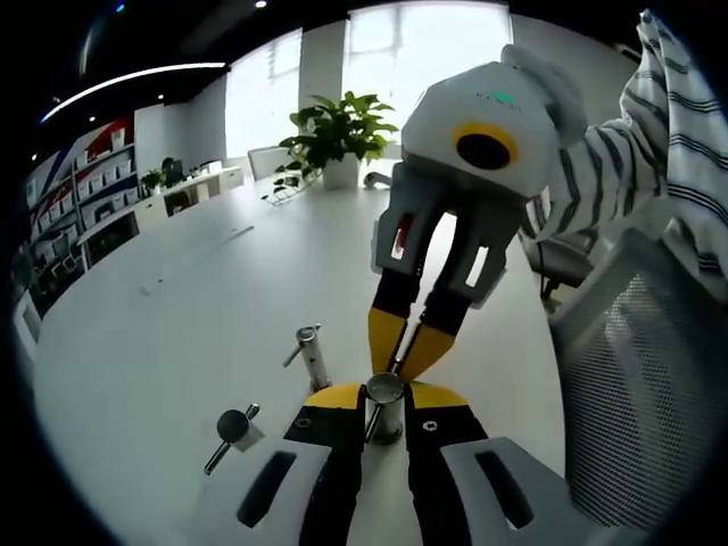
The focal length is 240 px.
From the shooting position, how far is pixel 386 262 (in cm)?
12.9

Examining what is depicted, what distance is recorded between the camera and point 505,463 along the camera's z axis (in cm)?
4.5

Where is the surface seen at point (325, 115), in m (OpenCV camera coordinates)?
(-0.192, -0.571, 0.689)

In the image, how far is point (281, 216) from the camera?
0.545m

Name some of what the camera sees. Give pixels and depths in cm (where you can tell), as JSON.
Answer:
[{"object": "worktop", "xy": [172, 330]}, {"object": "upright metal pin", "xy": [386, 420], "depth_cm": 12.1}]

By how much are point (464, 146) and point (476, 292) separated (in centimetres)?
7.6

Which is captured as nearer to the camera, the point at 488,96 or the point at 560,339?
the point at 488,96

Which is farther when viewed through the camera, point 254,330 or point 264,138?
point 264,138

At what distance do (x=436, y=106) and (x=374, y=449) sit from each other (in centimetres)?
19.6

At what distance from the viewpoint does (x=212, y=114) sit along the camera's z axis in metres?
2.799

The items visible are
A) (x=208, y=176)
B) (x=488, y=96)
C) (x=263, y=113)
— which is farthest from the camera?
(x=263, y=113)

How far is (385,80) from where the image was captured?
6.145ft

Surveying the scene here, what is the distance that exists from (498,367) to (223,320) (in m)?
0.300

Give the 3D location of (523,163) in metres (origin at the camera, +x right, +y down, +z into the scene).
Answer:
(0.059, -0.047, 0.078)

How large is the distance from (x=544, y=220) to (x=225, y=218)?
70.4 centimetres

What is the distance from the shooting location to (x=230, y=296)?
27.5 centimetres

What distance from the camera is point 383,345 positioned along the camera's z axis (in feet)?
0.424

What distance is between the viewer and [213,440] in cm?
12.0
